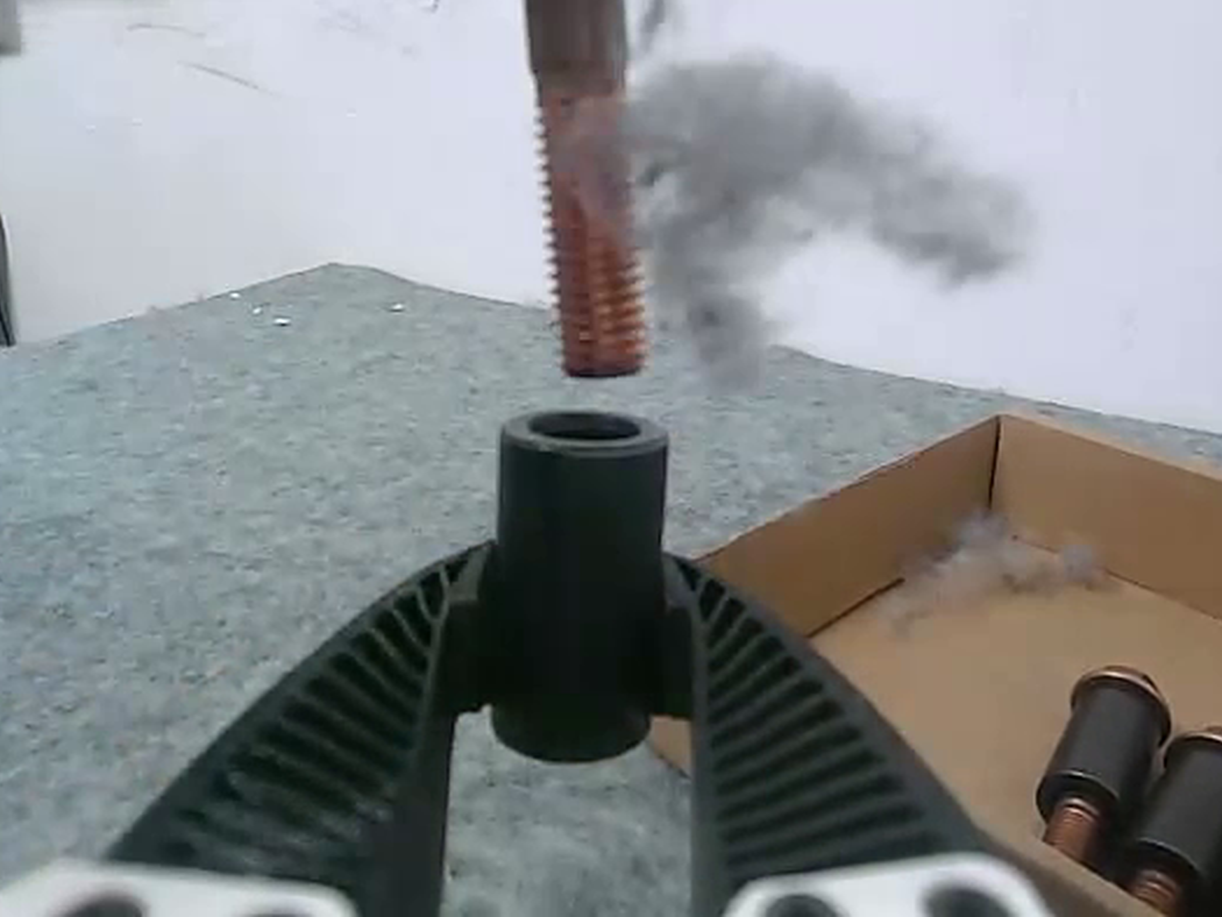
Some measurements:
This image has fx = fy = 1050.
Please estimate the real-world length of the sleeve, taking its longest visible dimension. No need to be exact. 4 cm
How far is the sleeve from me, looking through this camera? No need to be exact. 11 cm
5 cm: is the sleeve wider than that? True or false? False
